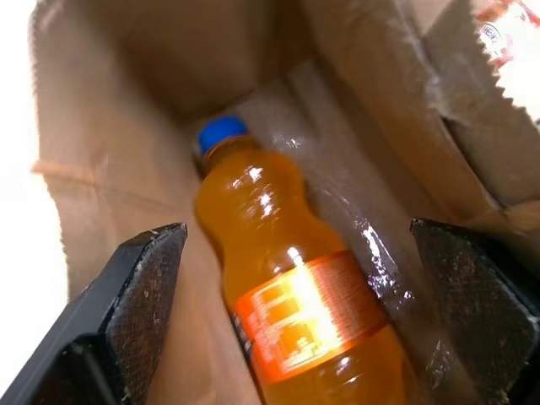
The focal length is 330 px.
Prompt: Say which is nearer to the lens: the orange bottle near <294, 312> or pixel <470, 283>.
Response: The nearer one is pixel <470, 283>.

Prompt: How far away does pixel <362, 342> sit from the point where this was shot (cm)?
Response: 11.3 centimeters, roughly.

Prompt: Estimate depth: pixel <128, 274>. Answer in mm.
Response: I'd say 68 millimeters.

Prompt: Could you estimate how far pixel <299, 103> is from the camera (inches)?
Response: Depth: 7.0 inches.

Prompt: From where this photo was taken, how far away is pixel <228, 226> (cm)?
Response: I'd estimate 14.0 centimeters.

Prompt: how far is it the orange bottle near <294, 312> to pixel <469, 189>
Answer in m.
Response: Estimated: 0.067 meters.

